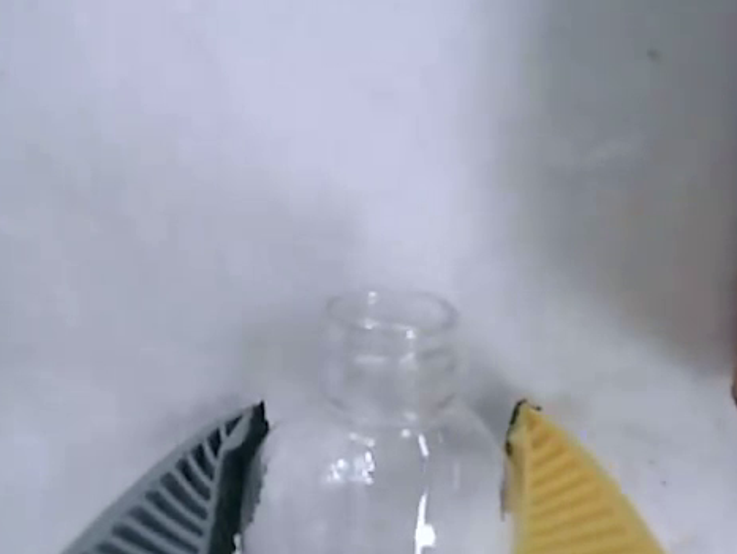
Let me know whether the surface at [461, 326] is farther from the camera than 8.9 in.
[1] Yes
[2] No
2

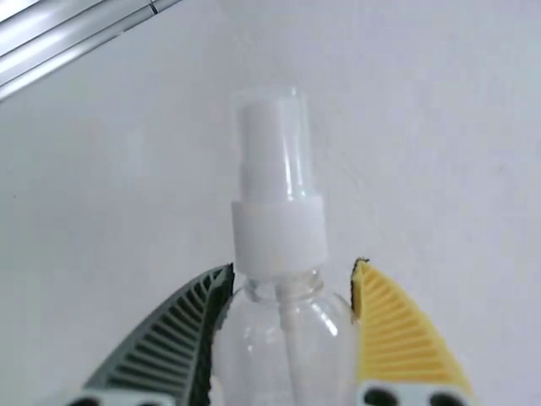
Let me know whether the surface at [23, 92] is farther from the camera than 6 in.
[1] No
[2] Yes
2

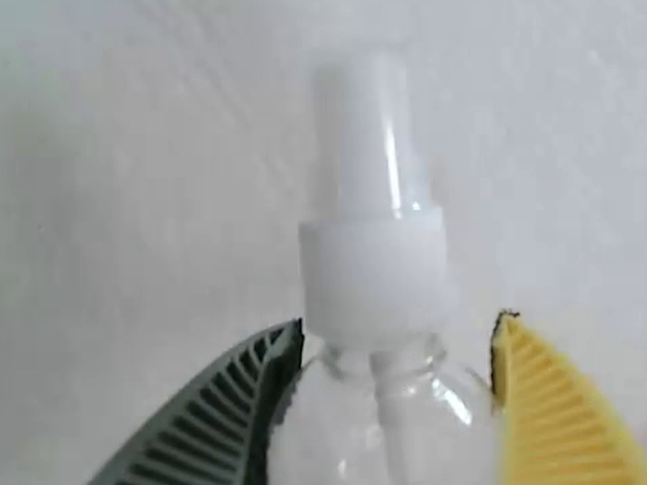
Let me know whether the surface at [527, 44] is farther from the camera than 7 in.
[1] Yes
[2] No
1

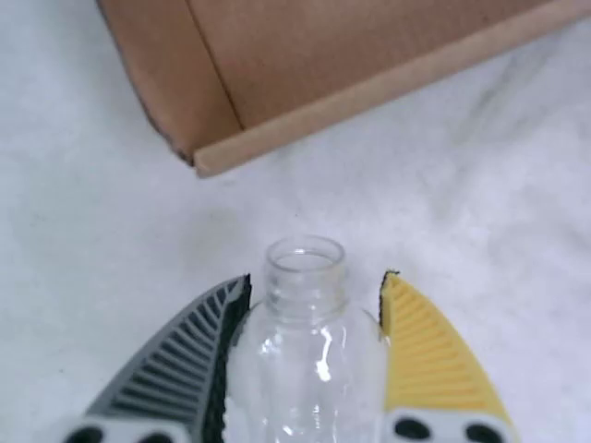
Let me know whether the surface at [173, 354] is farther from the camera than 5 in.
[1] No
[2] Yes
1

